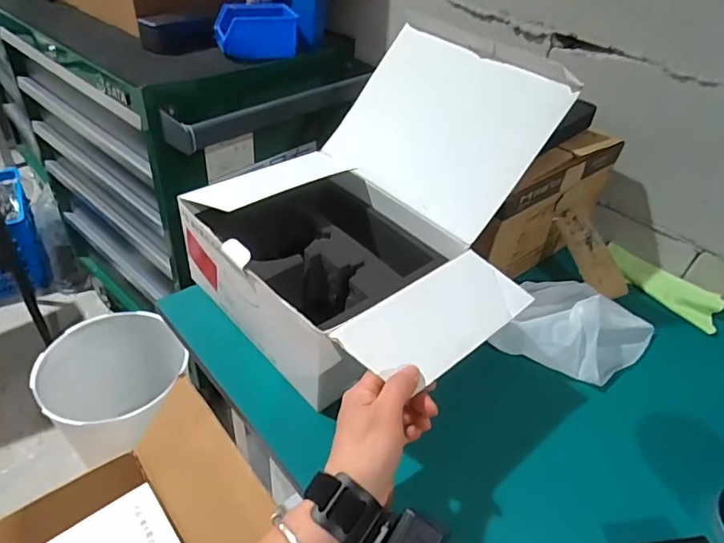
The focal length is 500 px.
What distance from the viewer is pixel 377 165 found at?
2.086ft

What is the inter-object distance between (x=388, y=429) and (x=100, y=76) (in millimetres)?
775

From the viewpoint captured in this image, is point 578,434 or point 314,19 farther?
point 314,19

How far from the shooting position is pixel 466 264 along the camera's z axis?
0.527 metres

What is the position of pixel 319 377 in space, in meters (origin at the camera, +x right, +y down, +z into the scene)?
(-0.041, 0.101, 0.481)

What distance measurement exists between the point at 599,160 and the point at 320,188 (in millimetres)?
374

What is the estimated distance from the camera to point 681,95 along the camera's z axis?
65.2 centimetres

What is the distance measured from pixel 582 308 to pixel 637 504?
21.0 cm

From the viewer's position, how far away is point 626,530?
45.1 cm

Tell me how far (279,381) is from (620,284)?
44.3 cm

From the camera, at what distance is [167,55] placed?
0.885m

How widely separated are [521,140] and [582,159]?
0.395ft

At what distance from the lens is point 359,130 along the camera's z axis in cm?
65.5

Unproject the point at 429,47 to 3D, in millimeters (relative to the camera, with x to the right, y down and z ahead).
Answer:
(86, -284, 639)

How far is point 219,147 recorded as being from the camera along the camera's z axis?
0.889m

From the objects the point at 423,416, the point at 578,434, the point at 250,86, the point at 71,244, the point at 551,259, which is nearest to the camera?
the point at 423,416

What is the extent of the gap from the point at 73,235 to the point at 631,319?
4.726ft

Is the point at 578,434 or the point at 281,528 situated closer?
the point at 281,528

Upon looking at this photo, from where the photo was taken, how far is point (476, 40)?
24.10 inches

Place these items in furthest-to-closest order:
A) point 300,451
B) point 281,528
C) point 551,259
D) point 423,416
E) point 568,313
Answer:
point 551,259 > point 568,313 > point 300,451 > point 423,416 > point 281,528

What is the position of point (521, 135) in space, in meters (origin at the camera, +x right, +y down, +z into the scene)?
(0.176, -0.150, 0.554)

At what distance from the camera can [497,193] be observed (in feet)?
1.810

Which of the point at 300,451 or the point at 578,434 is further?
the point at 578,434
